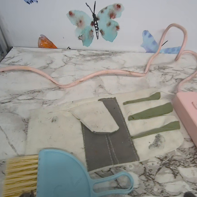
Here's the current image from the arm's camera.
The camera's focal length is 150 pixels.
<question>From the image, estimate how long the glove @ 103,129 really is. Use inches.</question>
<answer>9.6 in</answer>
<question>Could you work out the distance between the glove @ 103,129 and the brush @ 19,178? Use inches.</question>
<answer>5.1 in</answer>
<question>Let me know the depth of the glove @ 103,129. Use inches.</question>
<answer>9.6 in</answer>
